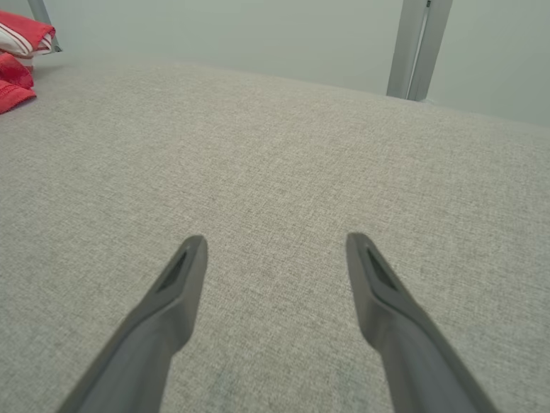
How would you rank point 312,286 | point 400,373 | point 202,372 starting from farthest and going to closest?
point 312,286
point 202,372
point 400,373

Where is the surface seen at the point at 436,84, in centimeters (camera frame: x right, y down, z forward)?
(28.6, -21.7, 63.3)

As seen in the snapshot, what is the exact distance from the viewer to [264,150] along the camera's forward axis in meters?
0.26

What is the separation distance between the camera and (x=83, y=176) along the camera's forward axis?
24.1 centimetres

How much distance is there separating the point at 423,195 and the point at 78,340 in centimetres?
20.2

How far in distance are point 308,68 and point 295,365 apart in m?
0.67

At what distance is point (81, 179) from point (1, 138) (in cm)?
12.3

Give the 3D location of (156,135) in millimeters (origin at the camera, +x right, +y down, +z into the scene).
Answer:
(-96, -57, 280)

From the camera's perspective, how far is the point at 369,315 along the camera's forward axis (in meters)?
0.08

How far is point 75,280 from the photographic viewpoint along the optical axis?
0.573ft

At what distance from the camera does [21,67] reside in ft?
1.16

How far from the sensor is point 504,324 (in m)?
0.15

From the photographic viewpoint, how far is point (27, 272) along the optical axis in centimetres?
18.0

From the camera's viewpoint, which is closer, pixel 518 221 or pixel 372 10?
pixel 518 221

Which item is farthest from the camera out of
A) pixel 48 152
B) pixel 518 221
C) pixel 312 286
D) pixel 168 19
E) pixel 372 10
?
pixel 168 19

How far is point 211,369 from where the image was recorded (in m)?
0.14

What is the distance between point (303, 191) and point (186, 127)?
0.13 m

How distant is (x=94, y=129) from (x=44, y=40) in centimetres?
22.0

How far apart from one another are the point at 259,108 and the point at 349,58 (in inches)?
16.58

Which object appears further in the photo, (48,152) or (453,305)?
(48,152)

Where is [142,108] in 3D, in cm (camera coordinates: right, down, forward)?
(-12.3, -9.2, 32.4)

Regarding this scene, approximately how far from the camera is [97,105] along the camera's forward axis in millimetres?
332
